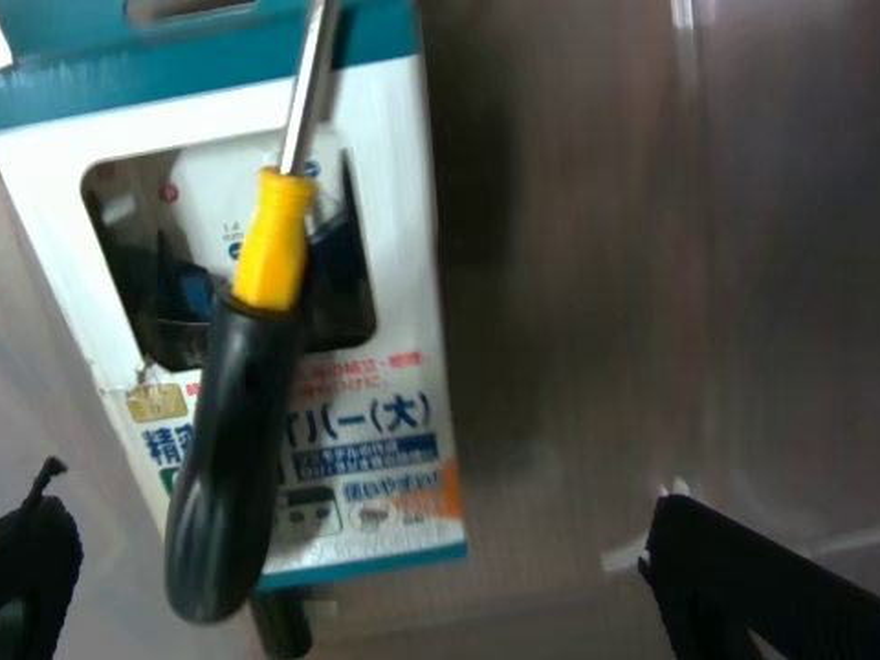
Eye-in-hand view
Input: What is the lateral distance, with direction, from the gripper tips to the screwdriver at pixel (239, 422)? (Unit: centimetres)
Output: Looks like 2.2 centimetres left.
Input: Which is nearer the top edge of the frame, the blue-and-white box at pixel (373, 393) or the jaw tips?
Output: The blue-and-white box at pixel (373, 393) is closer to the top edge than the jaw tips.
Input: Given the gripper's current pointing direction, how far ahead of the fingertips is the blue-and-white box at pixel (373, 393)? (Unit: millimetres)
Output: About 37 millimetres along the axis.
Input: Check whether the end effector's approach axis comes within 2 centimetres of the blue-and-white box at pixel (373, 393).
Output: Yes
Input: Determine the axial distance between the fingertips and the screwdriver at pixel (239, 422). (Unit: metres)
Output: It's 0.023 metres.
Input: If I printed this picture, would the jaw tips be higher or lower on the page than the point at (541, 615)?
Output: The jaw tips are higher in the picture.
